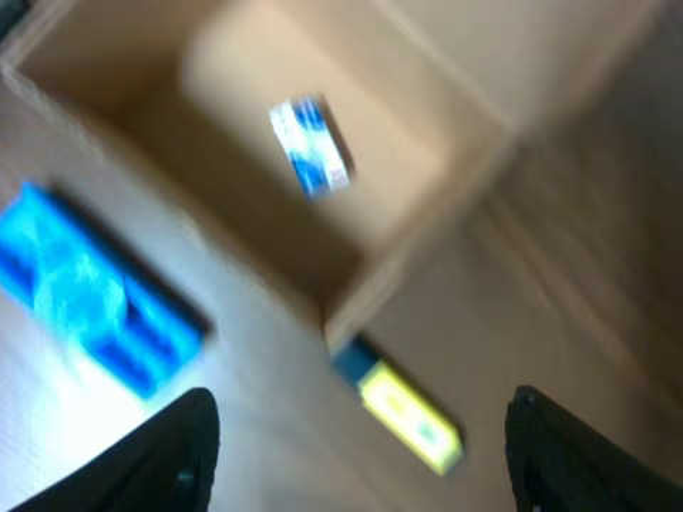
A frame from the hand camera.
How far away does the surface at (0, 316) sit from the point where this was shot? Depth: 0.305m.
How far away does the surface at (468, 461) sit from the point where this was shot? Depth: 0.322m.
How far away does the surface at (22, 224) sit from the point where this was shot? Depth: 0.292m.
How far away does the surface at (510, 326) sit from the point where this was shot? Depth: 0.318m.
